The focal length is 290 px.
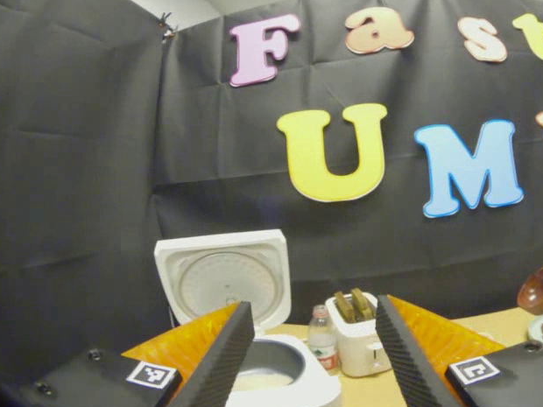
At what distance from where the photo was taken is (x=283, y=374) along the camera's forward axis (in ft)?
1.777

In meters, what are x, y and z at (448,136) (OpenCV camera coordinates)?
(0.583, -0.241, 0.766)

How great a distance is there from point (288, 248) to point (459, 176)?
64.5 cm

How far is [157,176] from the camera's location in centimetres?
109.9

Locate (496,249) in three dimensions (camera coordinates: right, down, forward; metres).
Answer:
(0.751, 0.207, 0.719)

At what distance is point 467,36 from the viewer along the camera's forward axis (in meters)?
0.698

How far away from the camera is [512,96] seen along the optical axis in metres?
0.660

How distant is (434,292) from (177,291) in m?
0.811

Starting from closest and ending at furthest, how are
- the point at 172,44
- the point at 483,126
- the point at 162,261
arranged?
the point at 162,261, the point at 483,126, the point at 172,44

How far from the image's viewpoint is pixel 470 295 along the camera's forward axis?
759 mm

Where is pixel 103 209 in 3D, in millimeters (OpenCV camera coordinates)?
(-579, 39, 842)

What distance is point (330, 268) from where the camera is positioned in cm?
92.4

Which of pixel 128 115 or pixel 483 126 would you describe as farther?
pixel 128 115

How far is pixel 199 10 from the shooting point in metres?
2.096

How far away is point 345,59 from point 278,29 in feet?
1.143

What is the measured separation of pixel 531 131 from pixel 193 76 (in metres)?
1.388

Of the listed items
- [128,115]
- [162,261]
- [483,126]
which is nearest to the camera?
[162,261]

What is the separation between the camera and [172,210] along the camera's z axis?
42.61 inches

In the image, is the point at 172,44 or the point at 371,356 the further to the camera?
the point at 172,44

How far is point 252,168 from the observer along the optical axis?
3.250 feet

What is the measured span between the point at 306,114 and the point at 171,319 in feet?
3.629

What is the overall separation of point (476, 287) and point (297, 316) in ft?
2.174
